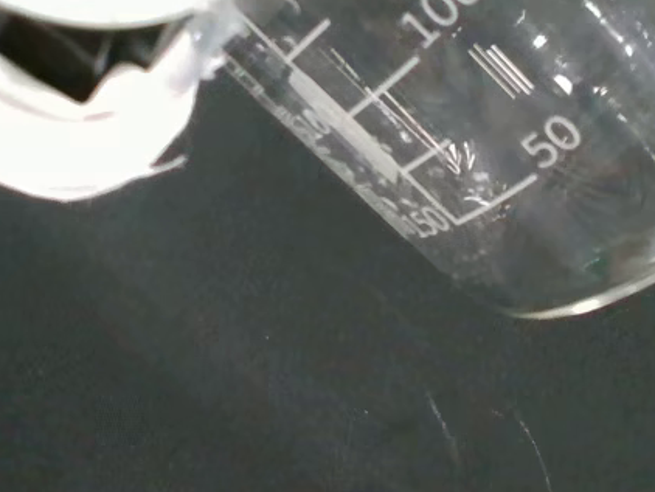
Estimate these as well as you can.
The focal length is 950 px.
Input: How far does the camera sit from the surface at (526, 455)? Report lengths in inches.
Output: Around 12.7 inches
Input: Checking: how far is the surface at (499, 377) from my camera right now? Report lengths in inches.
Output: Around 12.7 inches
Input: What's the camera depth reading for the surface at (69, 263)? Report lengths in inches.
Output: Around 10.0 inches
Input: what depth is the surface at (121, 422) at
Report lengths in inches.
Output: Around 10.0 inches
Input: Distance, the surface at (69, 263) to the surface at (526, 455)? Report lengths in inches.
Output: Around 6.6 inches
